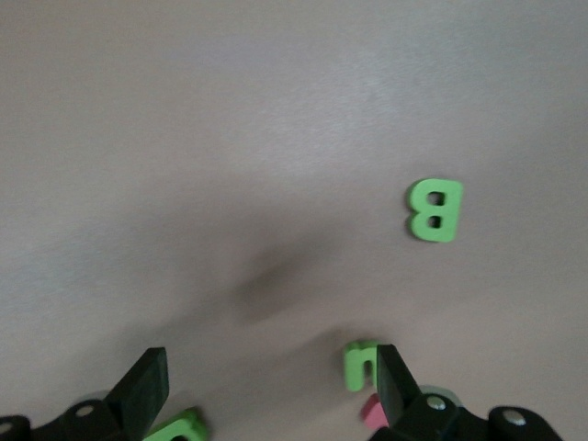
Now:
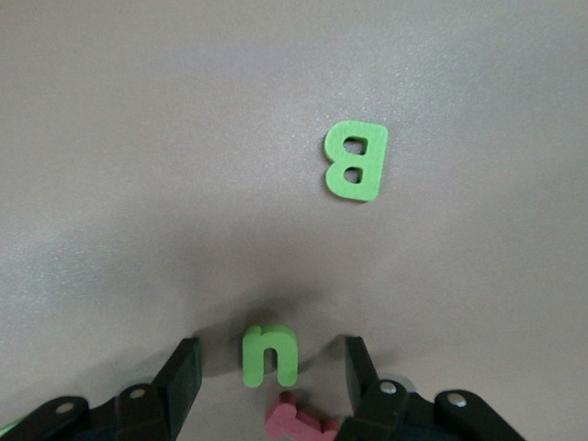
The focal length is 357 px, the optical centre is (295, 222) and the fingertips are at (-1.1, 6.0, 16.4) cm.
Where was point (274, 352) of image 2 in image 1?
[368, 362]
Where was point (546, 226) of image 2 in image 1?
out of view
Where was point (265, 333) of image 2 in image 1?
[365, 349]
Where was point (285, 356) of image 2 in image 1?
[375, 367]
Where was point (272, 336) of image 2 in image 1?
[370, 351]
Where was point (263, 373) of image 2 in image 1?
[362, 380]
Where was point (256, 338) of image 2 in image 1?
[358, 352]
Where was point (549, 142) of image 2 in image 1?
out of view
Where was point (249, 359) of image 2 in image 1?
[352, 369]
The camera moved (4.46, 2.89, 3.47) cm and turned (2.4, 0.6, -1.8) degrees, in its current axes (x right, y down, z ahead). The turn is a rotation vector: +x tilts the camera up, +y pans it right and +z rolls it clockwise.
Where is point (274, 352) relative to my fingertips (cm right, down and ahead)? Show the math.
Match in image 1: (368, 362)
Lens distortion: small
With the camera's turn undone = (368, 362) rotated by (-2.4, -0.6, 1.8) degrees = (361, 381)
Disparity in x = 361 - 274 = 87 px
Pixels from centre = 361 - 295 = 66 px
Depth = (focal length · move right - pixels from centre · move ahead) / disparity = (357 · 4.46 - 66 · 3.47) / 87 = (1592.22 - 229.02) / 87 = 1363.2 / 87 = 15.7 cm
Right of the camera = (x - centre x) · depth / focal length = (274 - 295) · 15.7 / 357 = -0.9 cm
Down from the camera = (y - centre y) · depth / focal length = (352 - 222) · 15.7 / 357 = 5.7 cm
Offset = (right, down, depth) - fingertips = (-0.9, 5.7, 15.7) - (-1.1, 6.0, 16.4) = (0.2, -0.3, -0.7) cm
Would the fingertips close on that exact spot? yes
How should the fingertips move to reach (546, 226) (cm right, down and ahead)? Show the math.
Match in image 1: out of view, so can't triangulate
Depth by eye ≈ 15.4 cm
Right of the camera = (x - centre x) · depth / focal length = (546 - 295) · 15.4 / 357 = 10.8 cm
Down from the camera = (y - centre y) · depth / focal length = (226 - 222) · 15.4 / 357 = 0.2 cm
Offset = (right, down, depth) - fingertips = (10.8, 0.2, 15.4) - (-1.1, 6.0, 16.4) = (11.9, -5.8, -1.0) cm
Would the fingertips close on that exact spot? no
